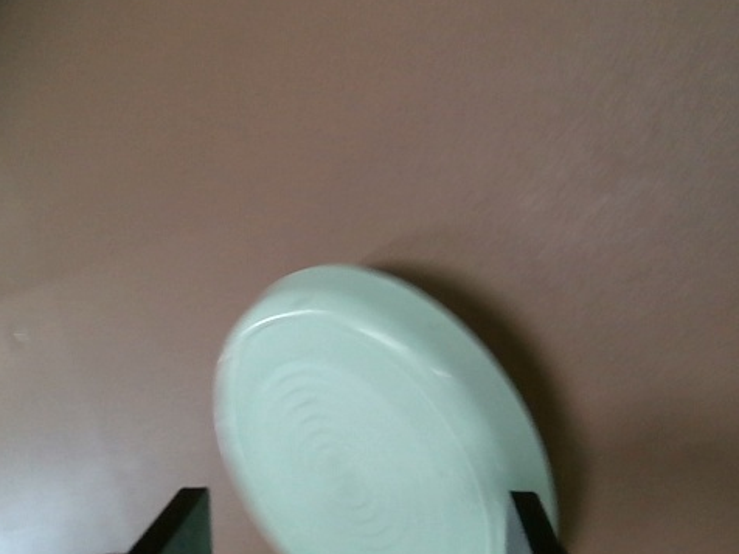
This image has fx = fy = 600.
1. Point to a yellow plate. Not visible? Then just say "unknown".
unknown
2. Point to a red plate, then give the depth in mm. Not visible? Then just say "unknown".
unknown
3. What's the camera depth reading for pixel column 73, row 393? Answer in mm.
Depth: 500 mm.
